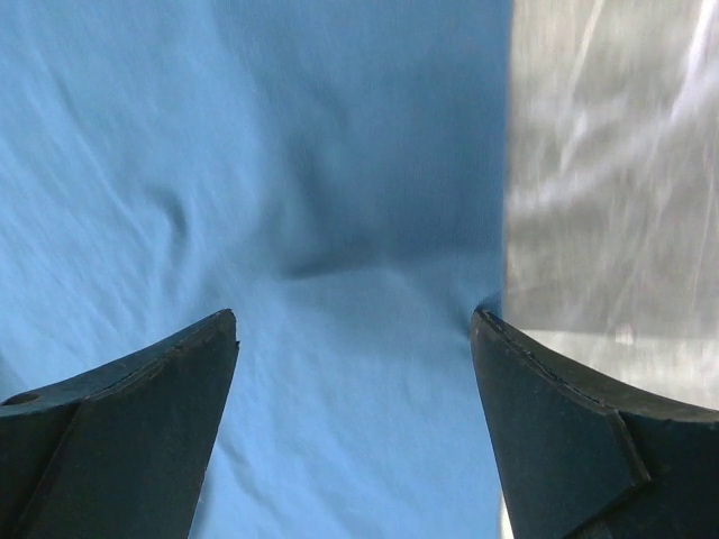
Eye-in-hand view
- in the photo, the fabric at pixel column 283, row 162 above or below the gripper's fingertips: above
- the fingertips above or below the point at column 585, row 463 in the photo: above
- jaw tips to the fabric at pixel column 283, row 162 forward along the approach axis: 3.1 centimetres
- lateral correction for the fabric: 2.1 centimetres to the left
